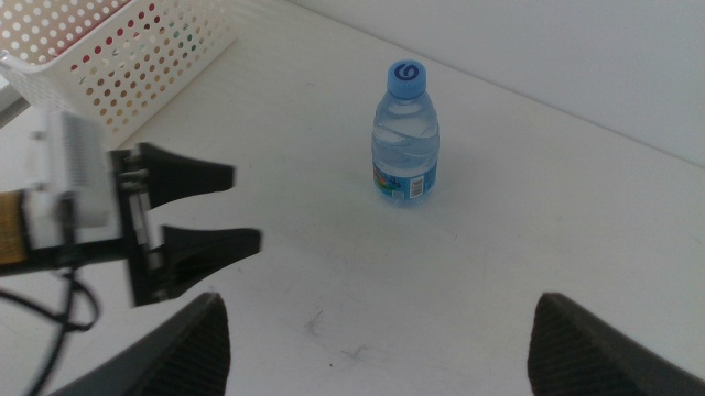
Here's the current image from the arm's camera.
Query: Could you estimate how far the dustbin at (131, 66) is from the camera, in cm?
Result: About 54.1 centimetres.
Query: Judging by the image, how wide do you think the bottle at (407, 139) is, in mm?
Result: I'd say 59 millimetres.
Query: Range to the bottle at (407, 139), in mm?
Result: About 430 millimetres from the camera.
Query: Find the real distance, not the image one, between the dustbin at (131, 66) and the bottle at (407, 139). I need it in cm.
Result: approx 32.0 centimetres
